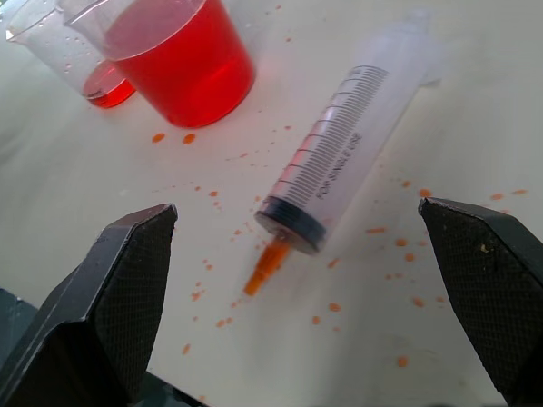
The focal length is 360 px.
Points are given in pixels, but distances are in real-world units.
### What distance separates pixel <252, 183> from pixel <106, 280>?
Roughly 17.3 centimeters.

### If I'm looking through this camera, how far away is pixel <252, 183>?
Roughly 23.2 centimeters.

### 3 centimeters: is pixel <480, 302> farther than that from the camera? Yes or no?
Yes.

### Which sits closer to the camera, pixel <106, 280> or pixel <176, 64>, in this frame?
Pixel <106, 280>.

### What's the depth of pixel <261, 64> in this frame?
Roughly 29.3 centimeters.

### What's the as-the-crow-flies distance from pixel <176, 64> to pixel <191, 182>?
Roughly 8.0 centimeters.

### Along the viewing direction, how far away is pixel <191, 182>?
Roughly 25.6 centimeters.

